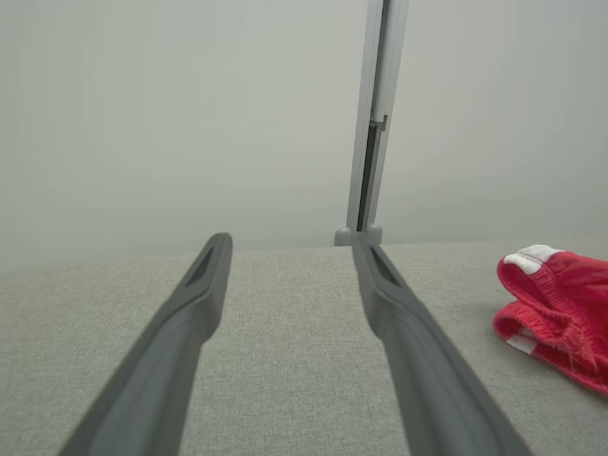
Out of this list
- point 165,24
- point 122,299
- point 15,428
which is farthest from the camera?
point 165,24

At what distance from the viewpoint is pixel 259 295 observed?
336mm

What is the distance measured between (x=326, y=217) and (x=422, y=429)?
2.461 ft

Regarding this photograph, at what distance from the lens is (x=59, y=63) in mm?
586

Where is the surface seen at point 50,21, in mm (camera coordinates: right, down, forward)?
(-462, -377, 557)

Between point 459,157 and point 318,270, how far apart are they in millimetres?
596

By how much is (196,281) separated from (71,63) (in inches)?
28.80

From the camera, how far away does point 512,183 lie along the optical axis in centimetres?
84.1

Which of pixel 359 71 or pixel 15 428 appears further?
pixel 359 71

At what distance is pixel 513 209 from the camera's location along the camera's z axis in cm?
87.7

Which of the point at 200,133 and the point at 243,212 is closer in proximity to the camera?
the point at 200,133

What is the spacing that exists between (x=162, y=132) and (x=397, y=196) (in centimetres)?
57.5

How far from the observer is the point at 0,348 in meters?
0.258

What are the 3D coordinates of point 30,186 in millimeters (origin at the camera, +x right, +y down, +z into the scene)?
(-599, -92, 665)

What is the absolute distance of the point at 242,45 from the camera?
2.039 feet

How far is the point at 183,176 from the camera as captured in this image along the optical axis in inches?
27.90

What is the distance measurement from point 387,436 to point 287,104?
634 millimetres

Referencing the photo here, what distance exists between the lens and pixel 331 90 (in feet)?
2.234

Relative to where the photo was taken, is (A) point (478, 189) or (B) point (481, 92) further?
(A) point (478, 189)

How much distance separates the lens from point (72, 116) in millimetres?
625

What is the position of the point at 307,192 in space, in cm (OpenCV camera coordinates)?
(0.7, -8.7, 76.7)

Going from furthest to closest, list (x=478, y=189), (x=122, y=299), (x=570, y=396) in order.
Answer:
(x=478, y=189) → (x=122, y=299) → (x=570, y=396)

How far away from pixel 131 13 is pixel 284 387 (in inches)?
27.13
